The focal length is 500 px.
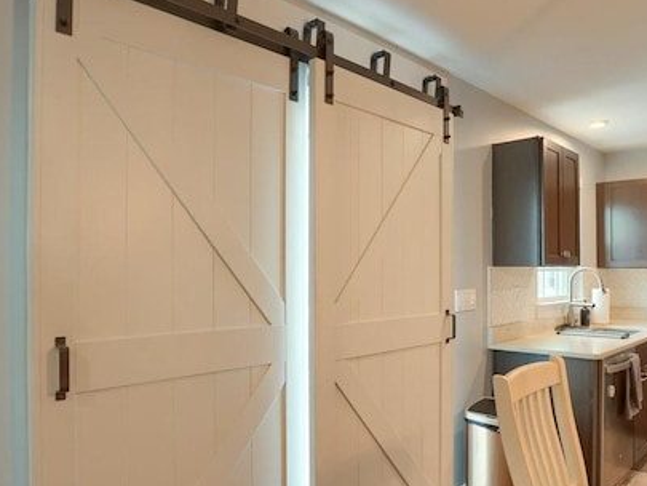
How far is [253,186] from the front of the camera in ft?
6.25

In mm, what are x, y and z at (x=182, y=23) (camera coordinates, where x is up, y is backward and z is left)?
(719, -1741, 459)

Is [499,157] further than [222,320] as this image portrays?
Yes

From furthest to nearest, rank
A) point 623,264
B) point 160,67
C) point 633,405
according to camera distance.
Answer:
point 623,264
point 633,405
point 160,67

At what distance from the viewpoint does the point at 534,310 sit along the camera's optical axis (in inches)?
140

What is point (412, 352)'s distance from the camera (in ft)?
7.92

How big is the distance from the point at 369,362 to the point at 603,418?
5.15ft

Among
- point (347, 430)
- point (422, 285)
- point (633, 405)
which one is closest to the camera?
point (347, 430)

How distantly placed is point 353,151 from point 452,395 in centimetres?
150

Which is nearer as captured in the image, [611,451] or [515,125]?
[611,451]

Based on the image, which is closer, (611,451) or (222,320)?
(222,320)

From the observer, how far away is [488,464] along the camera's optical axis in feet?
8.64

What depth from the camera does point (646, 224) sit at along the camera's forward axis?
4.29 m

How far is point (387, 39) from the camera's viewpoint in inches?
100

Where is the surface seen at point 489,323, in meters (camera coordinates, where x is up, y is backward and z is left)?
(-0.52, -3.11, -1.06)

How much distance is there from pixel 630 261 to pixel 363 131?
3.40 meters

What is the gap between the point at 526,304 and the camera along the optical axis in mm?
3472

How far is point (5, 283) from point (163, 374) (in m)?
0.52

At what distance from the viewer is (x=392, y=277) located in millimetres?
2330

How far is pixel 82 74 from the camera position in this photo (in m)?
1.51

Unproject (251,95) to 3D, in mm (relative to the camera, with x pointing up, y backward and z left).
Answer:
(542, -1921, 261)

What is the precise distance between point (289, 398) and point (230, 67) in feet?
4.14

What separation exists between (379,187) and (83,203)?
1246mm
